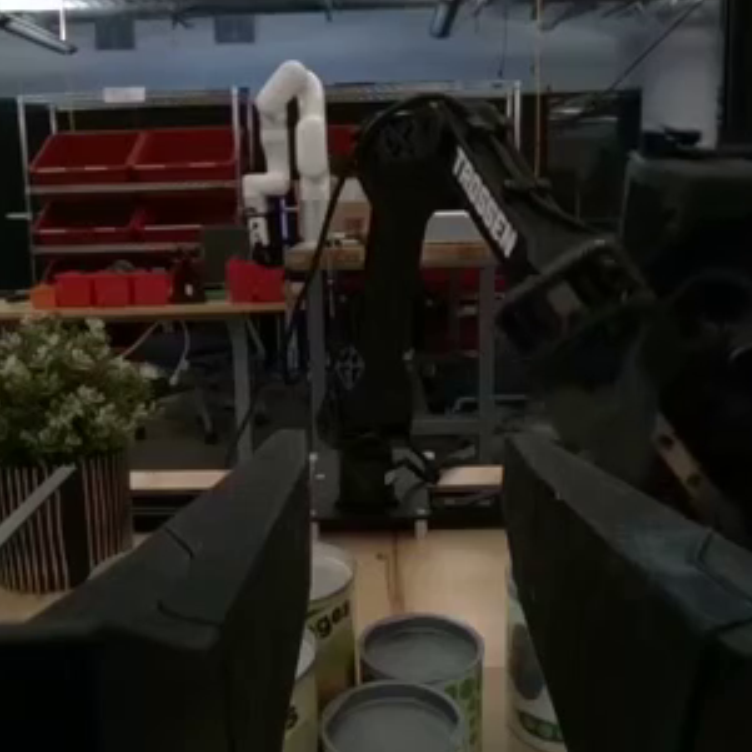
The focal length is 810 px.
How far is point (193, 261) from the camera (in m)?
3.281
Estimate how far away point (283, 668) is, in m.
0.083
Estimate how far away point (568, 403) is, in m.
0.321
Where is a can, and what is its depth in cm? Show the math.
Location: (390, 725)
Edge pixels: (323, 730), (465, 730)
Span in pixels = 465 - 323 = 142 px
Physical span ≈ 6.4 cm
Distance from the camera = focal length × physical span / span in pixels = 810 × 6.4 / 142 = 36.5 cm
